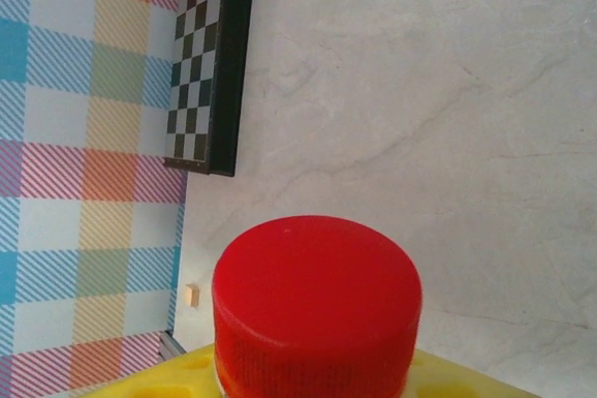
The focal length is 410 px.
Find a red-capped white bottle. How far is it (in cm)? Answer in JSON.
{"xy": [316, 296], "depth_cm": 6.1}
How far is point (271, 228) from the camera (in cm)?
7.6
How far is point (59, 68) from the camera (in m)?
0.634
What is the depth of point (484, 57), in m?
0.310
